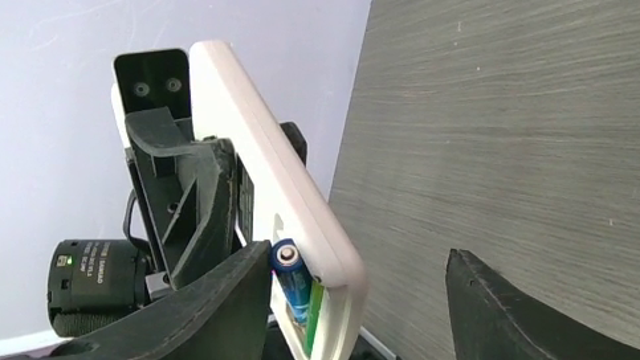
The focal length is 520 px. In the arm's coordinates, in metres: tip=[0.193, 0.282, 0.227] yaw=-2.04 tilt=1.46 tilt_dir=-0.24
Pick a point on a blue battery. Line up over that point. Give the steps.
Blue battery: at (288, 262)
Going straight down, the gripper lands at: (358, 258)
Gap right in the image ≈ -0.004 m
Gap up in the image ≈ -0.003 m
Image right, in the arm's axes = (cos(yaw), sin(yaw)) = (cos(-2.04), sin(-2.04)) = (-0.452, -0.892)
Image up, in the arm's axes = (-sin(yaw), cos(yaw)) = (0.892, -0.452)
Move = gap right × image right + gap up × image up = -0.004 × (-0.452, -0.892) + (-0.003) × (0.892, -0.452) = (-0.001, 0.005) m
Target = tip + move = (0.193, 0.282) + (-0.001, 0.005) = (0.192, 0.287) m
Distance to move = √((-0.001)² + 0.005²) = 0.005 m
Already lined up (within 0.02 m)? 0.005 < 0.02, so yes
